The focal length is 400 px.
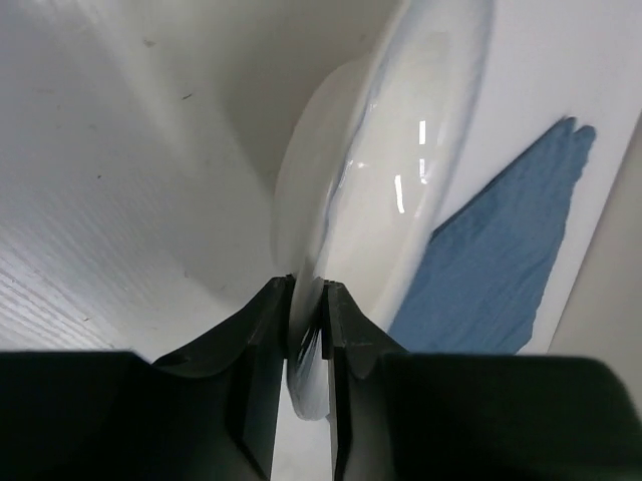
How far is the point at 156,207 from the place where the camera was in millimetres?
176

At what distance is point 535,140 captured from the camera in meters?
0.354

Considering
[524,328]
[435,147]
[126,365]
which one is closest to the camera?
[126,365]

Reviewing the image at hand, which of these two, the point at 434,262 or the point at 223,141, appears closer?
the point at 223,141

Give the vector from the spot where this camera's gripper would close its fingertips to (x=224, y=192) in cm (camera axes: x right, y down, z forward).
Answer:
(-4.1, -4.2, 4.3)

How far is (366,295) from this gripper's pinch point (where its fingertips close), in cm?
9.4

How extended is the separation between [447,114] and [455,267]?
19.7 centimetres

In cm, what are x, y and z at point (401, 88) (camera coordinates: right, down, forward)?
(3.8, -7.3, 18.3)

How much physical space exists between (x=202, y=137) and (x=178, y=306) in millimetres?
94

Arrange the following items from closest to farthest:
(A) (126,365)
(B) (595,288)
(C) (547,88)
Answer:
(A) (126,365) < (C) (547,88) < (B) (595,288)

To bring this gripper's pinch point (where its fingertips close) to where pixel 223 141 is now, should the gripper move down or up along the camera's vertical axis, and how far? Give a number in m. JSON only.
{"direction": "up", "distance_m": 0.063}

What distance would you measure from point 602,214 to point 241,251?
2.052 ft

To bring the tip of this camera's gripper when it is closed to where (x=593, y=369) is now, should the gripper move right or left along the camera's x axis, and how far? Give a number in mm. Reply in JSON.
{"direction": "right", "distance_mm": 29}

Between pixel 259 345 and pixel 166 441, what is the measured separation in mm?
35

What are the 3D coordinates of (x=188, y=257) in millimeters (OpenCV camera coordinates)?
(-68, 7, 201)

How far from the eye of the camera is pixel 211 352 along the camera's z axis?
8.0 cm

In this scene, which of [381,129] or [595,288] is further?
[595,288]

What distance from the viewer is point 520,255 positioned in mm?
448

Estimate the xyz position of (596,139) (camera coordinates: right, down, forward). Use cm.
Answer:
(30.9, -11.7, 43.7)

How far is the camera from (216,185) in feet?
0.617

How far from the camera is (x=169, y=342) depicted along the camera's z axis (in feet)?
0.731

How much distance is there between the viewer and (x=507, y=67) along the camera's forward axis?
275mm

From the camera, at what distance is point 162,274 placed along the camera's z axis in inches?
7.73

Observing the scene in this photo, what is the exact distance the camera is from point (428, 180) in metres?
0.239

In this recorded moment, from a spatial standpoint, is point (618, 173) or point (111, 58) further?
point (618, 173)

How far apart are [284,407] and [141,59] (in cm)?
28.5

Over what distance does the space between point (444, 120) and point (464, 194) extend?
13.1cm
